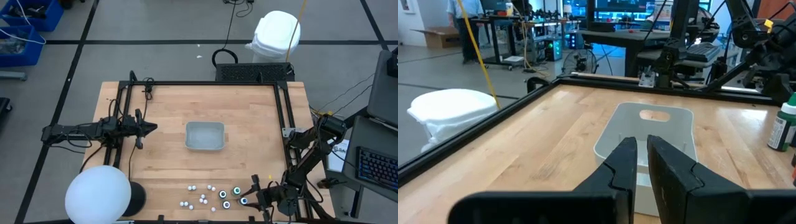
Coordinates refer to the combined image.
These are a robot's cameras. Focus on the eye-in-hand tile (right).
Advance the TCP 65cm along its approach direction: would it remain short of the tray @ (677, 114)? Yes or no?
no
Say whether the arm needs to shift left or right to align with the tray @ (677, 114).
right
